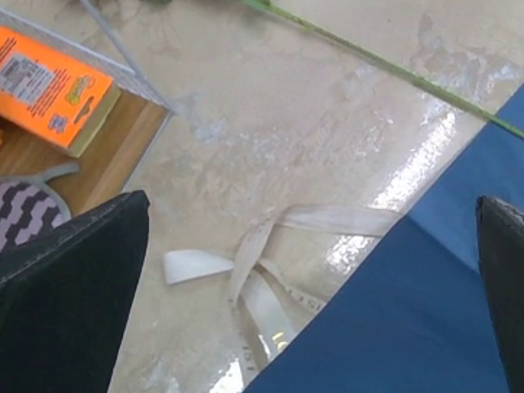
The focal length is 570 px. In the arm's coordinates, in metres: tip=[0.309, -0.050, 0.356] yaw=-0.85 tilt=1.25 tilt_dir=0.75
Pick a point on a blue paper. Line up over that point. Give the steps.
Blue paper: pixel (394, 374)
Going straight down, the gripper lands at: (353, 300)
Error right in the image ~ 0.027 m
Error up in the image ~ -0.046 m
Image right, in the arm's axes = (cos(yaw), sin(yaw)) = (cos(-0.85), sin(-0.85)) = (0.660, -0.751)
Image up, in the arm's axes = (-sin(yaw), cos(yaw)) = (0.751, 0.660)
Move = error right * image right + error up * image up = 0.027 * (0.660, -0.751) + (-0.046) * (0.751, 0.660) = (-0.017, -0.051) m
New position = tip + move = (0.309, -0.050) + (-0.017, -0.051) = (0.292, -0.101) m
Length of the move = sqrt((-0.017)**2 + (-0.051)**2) = 0.054 m
Lined up before moving (within 0.02 m)? 0.054 >= 0.02, so no
